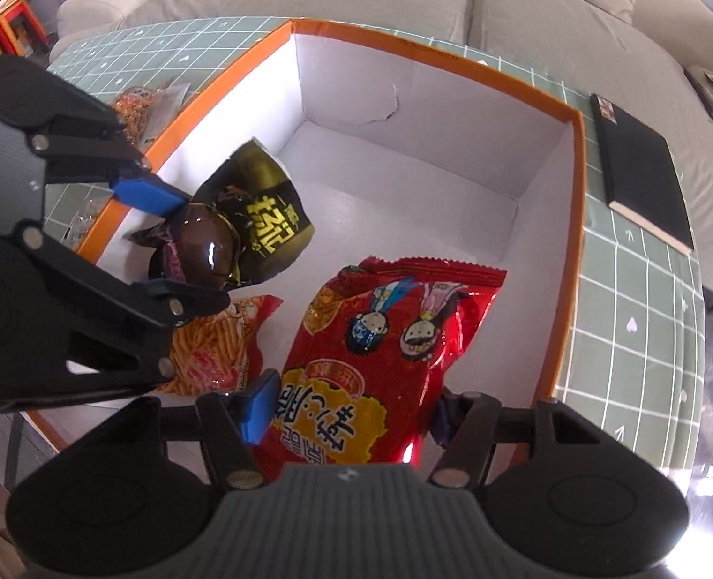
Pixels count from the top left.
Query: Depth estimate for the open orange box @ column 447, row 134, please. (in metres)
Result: Roughly 0.247 m from the viewpoint.
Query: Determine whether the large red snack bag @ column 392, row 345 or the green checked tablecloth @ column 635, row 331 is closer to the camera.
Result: Closer: the large red snack bag
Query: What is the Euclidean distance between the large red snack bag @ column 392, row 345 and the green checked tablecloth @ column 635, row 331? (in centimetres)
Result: approx 27.3 cm
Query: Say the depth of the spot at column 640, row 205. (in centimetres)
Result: Roughly 27.7 cm.
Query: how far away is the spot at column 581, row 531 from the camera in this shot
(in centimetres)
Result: Its depth is about 3.7 cm.
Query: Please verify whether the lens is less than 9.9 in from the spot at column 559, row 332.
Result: Yes
